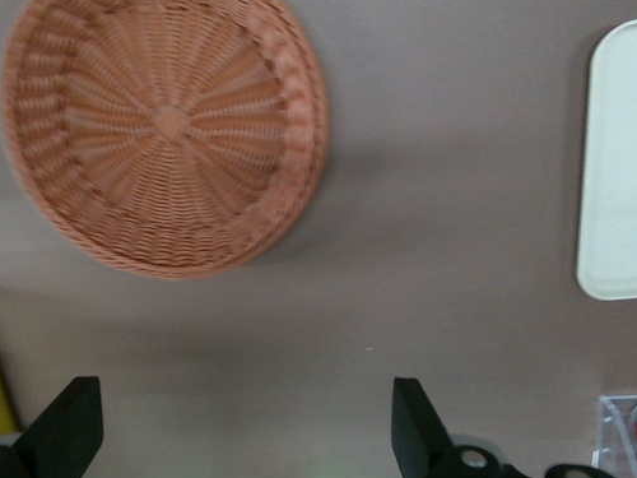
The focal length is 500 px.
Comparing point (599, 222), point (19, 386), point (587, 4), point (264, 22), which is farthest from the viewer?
point (19, 386)

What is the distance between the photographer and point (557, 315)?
0.539m

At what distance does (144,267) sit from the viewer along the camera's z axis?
463 millimetres

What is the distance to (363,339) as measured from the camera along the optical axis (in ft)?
1.822

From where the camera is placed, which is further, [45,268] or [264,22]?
[45,268]

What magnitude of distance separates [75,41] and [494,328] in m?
0.512

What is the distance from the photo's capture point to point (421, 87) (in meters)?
0.463

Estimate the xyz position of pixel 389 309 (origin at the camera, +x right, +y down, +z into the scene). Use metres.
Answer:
(0.075, 0.075, 0.542)

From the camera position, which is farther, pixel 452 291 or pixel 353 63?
pixel 452 291

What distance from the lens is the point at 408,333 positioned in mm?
551

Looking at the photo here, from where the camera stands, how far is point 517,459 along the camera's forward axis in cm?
60.4

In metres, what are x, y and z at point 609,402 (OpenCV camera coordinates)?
(0.322, 0.181, 0.571)

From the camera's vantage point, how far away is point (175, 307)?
548mm

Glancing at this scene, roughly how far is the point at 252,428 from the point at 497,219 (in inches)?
14.68

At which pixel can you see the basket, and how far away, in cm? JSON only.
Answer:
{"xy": [166, 106], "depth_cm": 46.8}

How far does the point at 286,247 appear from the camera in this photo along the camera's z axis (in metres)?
0.520

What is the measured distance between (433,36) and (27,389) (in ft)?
2.008
